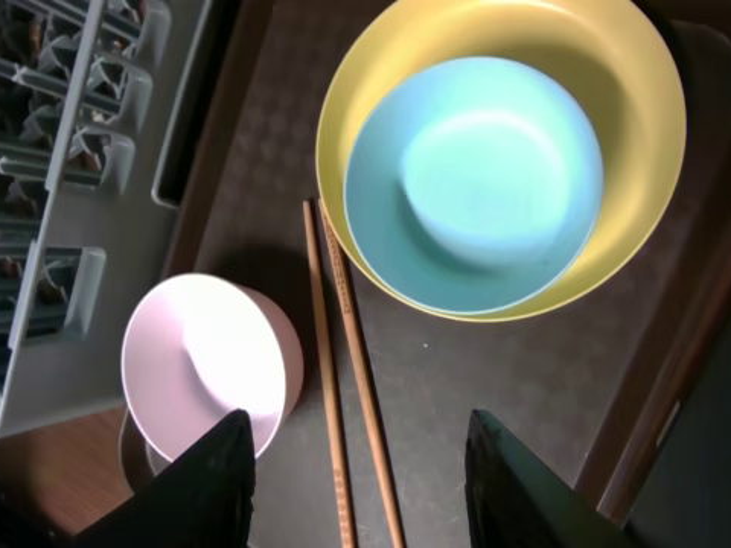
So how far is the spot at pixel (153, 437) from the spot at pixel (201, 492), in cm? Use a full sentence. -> The vector from the spot at pixel (153, 437) to the spot at pixel (201, 492) has a length of 26.7 cm.
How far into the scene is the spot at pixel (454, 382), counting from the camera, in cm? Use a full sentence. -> The estimated depth of the spot at pixel (454, 382) from the camera is 28.6 cm.
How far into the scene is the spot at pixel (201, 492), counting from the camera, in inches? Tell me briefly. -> The spot at pixel (201, 492) sits 2.6 in from the camera.
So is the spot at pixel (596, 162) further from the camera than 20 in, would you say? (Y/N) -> N.
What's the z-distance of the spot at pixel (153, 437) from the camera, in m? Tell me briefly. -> The spot at pixel (153, 437) sits 0.299 m from the camera.
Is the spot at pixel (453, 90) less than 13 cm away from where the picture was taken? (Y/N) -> N.
